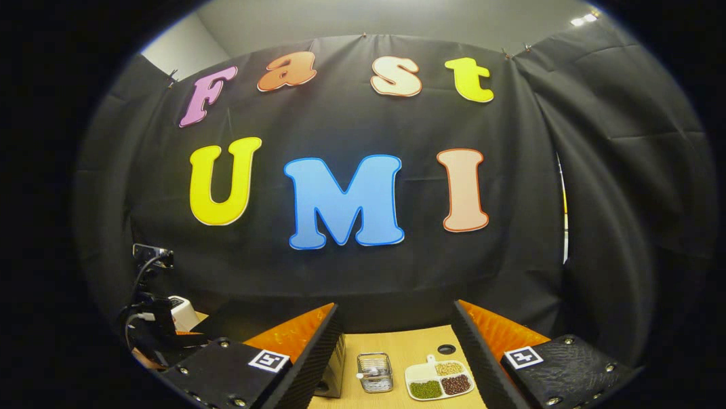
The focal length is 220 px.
Would you say pixel (252, 195) lies more than 50cm from where the camera is?
Yes
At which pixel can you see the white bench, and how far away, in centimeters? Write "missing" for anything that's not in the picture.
missing
Check whether the camera can see a wooden table.
Yes
